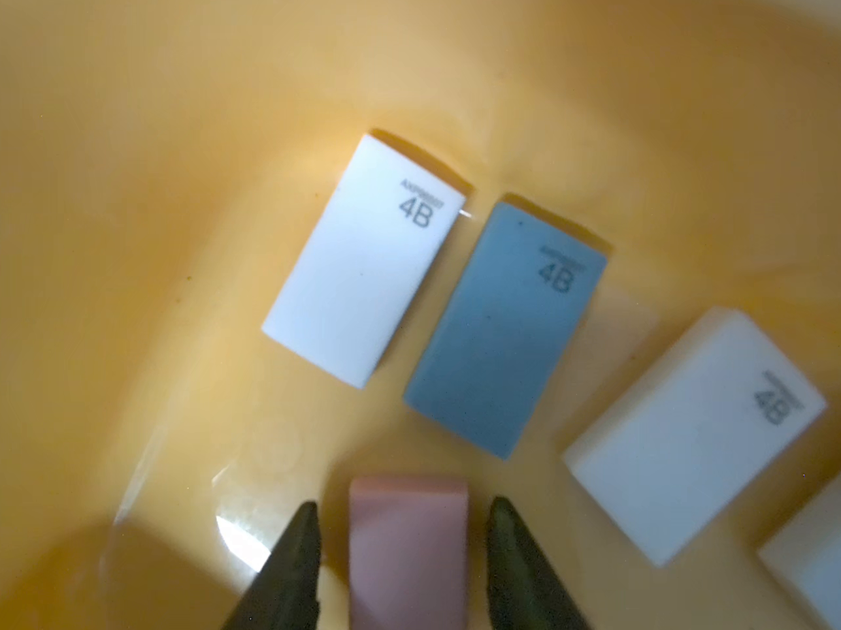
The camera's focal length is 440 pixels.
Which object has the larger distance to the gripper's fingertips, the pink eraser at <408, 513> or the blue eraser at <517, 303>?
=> the blue eraser
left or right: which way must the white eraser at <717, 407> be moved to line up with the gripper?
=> left
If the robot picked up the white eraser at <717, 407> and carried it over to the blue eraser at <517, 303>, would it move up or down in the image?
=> up
